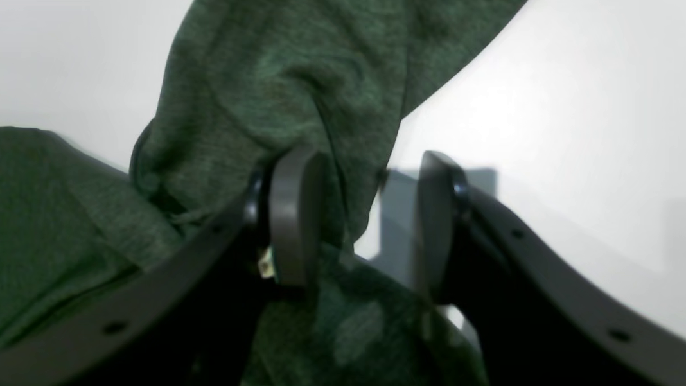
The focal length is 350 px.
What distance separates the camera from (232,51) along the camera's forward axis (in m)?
0.115

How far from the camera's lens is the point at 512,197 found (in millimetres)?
106

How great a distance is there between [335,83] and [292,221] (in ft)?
0.156

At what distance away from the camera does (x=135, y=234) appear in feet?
0.432

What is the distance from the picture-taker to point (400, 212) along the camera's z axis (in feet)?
0.369

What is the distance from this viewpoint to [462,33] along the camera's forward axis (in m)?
0.106

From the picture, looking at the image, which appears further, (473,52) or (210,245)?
(473,52)

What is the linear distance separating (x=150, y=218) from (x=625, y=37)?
0.161 meters

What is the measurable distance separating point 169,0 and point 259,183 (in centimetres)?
9.5

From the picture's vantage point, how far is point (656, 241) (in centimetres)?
9.3

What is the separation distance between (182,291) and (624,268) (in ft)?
0.380

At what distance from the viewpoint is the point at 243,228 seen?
0.084 metres

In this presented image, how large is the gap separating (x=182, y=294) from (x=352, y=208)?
59 millimetres

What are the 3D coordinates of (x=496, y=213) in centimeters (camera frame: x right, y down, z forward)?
(3.7, 0.5, 8.2)

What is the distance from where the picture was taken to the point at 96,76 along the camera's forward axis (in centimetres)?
15.3

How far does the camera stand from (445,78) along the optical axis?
10.4 cm

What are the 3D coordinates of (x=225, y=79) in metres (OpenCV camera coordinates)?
(-0.037, -0.036, 0.116)

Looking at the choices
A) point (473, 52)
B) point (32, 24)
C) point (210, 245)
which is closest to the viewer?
point (210, 245)

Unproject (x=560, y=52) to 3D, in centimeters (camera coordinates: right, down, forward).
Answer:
(6.3, -4.0, 9.9)

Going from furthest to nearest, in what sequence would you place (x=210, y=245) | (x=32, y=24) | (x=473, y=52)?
(x=32, y=24), (x=473, y=52), (x=210, y=245)

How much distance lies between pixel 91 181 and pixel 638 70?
0.606 ft

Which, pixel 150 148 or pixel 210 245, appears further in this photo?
pixel 150 148

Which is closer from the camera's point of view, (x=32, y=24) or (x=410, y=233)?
(x=410, y=233)
